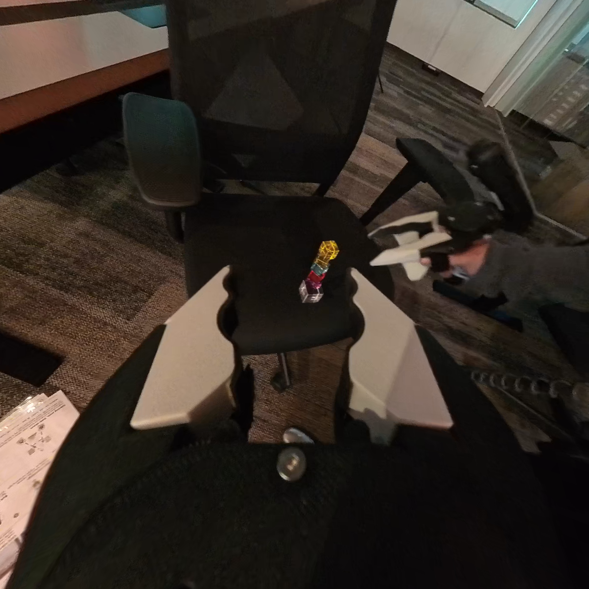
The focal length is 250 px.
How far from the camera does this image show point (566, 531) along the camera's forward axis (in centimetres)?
88.3

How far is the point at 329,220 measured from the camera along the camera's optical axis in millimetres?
728

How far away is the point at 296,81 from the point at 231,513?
0.71 meters

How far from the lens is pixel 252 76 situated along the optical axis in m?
0.50

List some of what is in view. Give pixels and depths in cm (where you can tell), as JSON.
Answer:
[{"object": "clear cube", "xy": [310, 294]}, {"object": "office chair", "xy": [271, 242], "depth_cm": 62.6}]

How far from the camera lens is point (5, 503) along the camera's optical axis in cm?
58.4

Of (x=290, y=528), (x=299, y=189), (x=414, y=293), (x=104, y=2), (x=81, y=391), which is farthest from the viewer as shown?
(x=299, y=189)

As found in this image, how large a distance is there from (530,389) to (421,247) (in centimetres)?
140.1

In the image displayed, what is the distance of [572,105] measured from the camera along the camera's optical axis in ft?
11.33

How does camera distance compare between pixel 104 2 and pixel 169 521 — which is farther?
pixel 104 2

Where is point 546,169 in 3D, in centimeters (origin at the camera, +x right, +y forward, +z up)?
(288.5, 283.2, 143.3)

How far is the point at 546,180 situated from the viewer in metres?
2.46

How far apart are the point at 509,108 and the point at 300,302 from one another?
5.50 metres

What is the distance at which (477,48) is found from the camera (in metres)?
3.72

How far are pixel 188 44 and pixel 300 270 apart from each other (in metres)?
0.46

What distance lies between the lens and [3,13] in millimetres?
382

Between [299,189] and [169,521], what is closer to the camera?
[169,521]

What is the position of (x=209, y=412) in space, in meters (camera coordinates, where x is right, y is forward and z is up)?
(-0.022, 0.064, -0.031)
